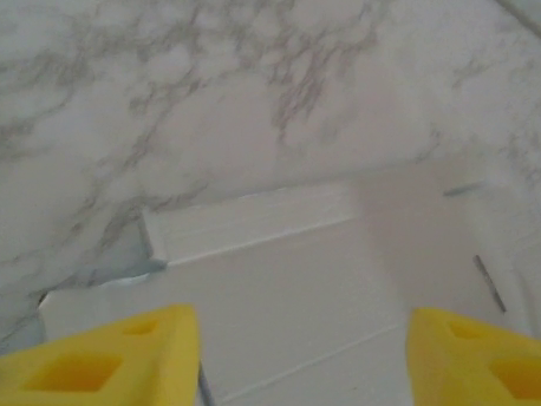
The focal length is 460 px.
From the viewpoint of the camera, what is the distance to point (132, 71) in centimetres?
28.1

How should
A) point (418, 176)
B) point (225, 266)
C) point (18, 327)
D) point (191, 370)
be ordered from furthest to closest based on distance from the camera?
point (418, 176) > point (225, 266) > point (18, 327) > point (191, 370)

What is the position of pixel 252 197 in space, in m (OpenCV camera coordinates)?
(-0.010, -0.003, 0.268)

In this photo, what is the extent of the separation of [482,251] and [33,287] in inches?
10.63

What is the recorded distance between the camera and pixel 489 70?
43.4 centimetres

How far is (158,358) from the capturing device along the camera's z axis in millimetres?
74

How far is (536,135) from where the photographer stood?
1.342 ft

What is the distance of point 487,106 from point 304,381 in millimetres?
304

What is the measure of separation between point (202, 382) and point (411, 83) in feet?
0.939

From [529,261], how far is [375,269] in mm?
136

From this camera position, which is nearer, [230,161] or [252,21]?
[230,161]

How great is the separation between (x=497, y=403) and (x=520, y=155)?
1.249 feet

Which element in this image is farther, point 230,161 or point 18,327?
point 230,161

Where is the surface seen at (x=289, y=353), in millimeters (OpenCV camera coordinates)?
(10, 75, 232)

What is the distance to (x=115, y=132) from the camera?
0.843 ft

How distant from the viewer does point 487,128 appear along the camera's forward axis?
1.265ft

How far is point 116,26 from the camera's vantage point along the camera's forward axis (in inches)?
11.57

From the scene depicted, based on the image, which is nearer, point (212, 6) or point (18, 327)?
point (18, 327)

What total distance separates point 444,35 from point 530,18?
0.199 m

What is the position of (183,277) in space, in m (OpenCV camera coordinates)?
(-0.042, 0.037, 0.232)

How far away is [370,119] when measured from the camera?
13.23 inches

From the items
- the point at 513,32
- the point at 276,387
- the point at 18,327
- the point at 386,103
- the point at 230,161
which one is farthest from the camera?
the point at 513,32

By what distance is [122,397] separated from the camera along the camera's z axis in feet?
0.205
